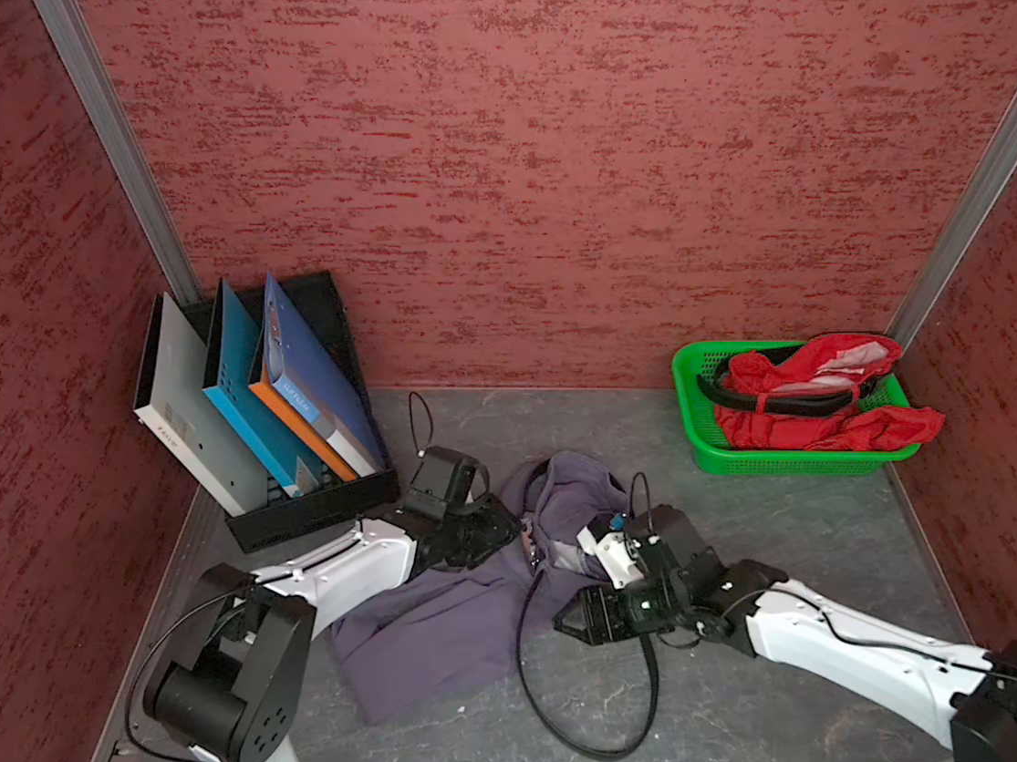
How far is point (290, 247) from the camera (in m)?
1.035
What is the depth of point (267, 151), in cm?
91.6
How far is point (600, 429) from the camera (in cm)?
118.7
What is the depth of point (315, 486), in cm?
105.2
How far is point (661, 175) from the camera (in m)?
0.939
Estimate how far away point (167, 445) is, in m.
0.833
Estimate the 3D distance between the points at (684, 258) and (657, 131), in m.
0.213
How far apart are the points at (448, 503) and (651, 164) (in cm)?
56.5
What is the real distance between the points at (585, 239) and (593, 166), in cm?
11.9
